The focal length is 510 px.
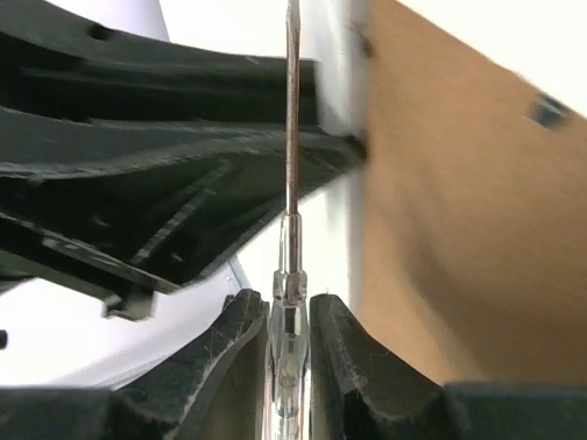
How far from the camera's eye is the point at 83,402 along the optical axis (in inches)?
1.25

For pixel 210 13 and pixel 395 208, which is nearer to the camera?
pixel 395 208

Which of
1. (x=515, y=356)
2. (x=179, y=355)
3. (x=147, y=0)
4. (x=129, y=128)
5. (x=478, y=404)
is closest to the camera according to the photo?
(x=478, y=404)

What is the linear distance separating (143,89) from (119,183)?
0.029 m

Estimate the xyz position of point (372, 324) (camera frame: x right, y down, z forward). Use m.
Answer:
(0.033, 0.043, 0.207)

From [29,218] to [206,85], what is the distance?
6.4cm

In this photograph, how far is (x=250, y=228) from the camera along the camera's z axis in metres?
0.169

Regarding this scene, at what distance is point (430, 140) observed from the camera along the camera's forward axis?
0.402ft

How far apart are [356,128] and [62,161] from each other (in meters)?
0.082

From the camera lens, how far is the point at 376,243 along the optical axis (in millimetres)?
176

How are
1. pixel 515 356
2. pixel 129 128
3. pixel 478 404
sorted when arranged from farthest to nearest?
pixel 129 128 > pixel 515 356 > pixel 478 404

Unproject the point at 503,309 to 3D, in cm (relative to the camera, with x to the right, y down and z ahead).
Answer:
(5.0, 2.1, 11.9)

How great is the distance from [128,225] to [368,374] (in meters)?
0.107

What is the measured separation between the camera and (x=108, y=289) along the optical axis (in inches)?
6.78

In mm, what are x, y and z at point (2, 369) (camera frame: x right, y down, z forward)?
(-474, 245, 817)

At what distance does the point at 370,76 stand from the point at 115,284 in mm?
108

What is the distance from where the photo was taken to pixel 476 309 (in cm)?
13.0

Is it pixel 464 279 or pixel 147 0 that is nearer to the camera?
pixel 464 279

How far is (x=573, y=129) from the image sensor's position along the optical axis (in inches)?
3.24

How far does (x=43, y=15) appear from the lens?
0.153 meters

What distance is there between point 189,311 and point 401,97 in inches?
33.13

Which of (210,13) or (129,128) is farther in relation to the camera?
(210,13)

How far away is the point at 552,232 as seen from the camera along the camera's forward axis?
96mm
